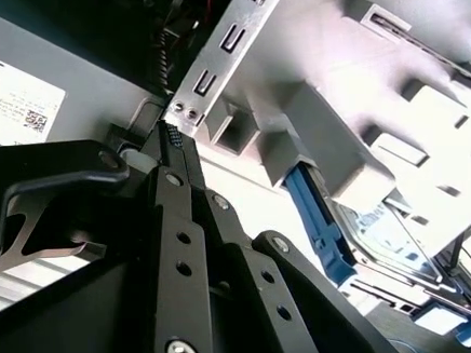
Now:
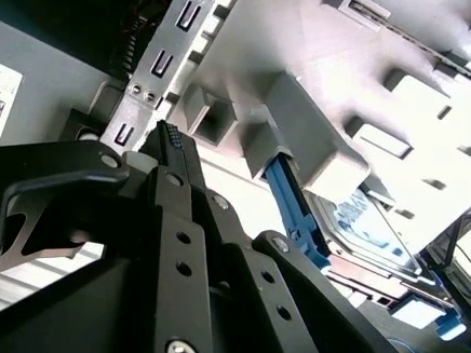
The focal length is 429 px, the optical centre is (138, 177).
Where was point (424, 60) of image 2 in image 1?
[441, 71]
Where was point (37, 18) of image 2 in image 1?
[77, 36]
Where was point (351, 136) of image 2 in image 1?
[369, 145]
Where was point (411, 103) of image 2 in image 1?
[428, 112]
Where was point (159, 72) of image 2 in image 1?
[201, 91]
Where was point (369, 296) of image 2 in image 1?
[393, 303]
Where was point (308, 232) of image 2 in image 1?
[333, 241]
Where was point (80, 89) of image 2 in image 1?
[121, 105]
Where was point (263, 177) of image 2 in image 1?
[283, 185]
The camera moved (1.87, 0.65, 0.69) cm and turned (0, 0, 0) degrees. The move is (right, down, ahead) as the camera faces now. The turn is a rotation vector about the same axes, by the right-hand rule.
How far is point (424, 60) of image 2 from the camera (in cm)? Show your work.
Match in image 1: (441, 71)
Lens distortion: too large to triangulate
Depth ≈ 33.3 cm
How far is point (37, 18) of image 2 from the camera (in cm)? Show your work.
Match in image 1: (77, 36)
Lens distortion: small
Corrected for the turn = (77, 36) rotated by (0, 0, 0) degrees = (77, 36)
Parallax in x = 77 − 37 = 40 px
Pixels from centre = 77 − 138 = -61 px
Depth = (focal length × move right − pixels from centre × move ahead) / parallax = (429 × 1.87 − (-61) × 0.69) / 40 = (802.23 − (-42.09)) / 40 = 844.32 / 40 = 21.1 cm
